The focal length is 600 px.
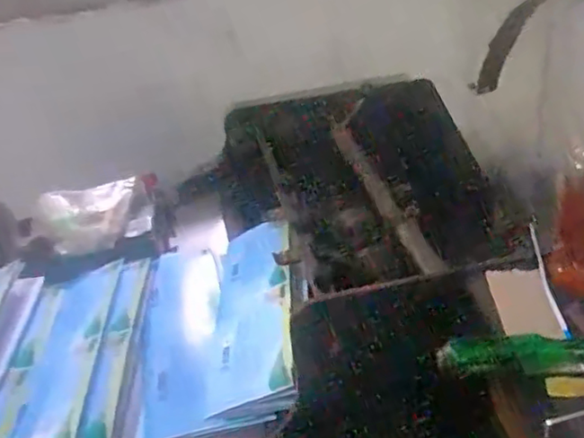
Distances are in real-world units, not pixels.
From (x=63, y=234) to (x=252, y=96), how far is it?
14.90 inches

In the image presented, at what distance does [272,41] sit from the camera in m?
0.899

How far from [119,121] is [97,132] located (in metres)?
0.058

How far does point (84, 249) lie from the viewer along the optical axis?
34.05 inches

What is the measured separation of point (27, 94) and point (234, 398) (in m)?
0.691

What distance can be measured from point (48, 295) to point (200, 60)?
16.48 inches

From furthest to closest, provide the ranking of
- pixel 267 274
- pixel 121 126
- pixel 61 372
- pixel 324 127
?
pixel 121 126 > pixel 324 127 > pixel 267 274 > pixel 61 372

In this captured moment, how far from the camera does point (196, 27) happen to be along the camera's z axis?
86.2cm

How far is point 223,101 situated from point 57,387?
0.545 m

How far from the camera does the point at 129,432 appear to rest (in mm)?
603

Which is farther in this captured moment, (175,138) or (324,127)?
(175,138)

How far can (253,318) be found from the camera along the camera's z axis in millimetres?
706

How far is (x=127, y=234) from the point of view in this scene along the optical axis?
89.9 cm

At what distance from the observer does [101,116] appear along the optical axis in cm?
105.3

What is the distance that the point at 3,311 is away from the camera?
2.535 ft

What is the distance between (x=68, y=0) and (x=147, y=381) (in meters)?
0.505

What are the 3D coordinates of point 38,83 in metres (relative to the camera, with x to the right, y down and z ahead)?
(-0.425, -0.228, 1.001)

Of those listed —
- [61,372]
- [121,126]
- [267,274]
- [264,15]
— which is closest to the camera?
[61,372]

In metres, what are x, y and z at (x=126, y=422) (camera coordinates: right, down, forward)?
(-0.169, 0.207, 0.609)

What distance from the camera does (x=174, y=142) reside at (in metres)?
1.096

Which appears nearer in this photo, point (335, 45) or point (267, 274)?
point (267, 274)

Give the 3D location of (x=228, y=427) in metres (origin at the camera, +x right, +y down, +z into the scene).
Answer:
(-0.064, 0.210, 0.601)

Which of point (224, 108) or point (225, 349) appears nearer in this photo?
point (225, 349)
